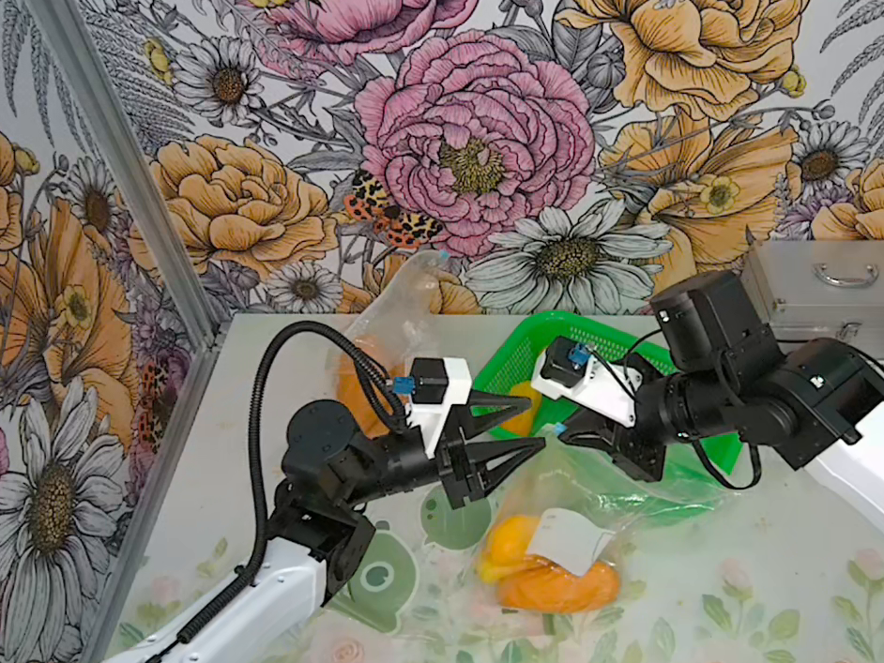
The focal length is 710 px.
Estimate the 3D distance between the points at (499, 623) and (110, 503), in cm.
57.3
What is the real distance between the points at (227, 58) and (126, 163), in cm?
22.1
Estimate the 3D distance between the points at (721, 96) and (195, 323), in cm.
92.3
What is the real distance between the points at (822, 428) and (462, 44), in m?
0.699
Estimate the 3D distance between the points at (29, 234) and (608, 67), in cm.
73.5
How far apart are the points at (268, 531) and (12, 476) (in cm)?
41.2
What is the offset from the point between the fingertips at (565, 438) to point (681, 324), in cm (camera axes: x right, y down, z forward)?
7.7, -9.6, -15.6
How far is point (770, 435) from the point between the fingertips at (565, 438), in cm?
24.3
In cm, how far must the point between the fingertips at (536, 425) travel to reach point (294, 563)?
25.0
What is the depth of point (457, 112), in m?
0.980
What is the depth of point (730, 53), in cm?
92.2
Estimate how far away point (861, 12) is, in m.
0.883
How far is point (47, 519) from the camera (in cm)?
85.9
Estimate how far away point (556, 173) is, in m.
1.052
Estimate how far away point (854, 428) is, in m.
0.463
